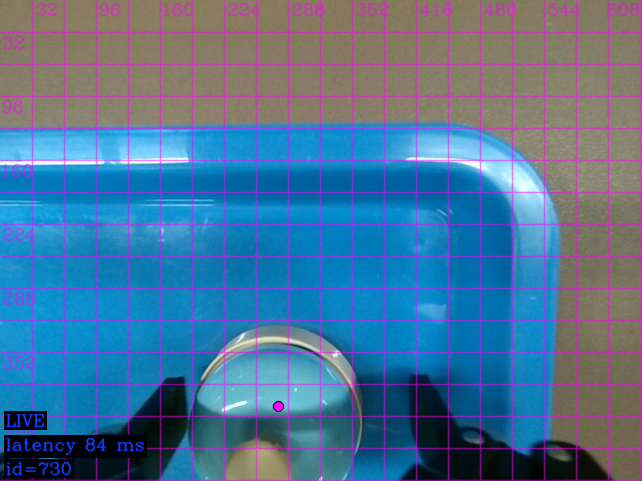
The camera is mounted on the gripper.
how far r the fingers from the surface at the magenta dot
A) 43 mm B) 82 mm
A

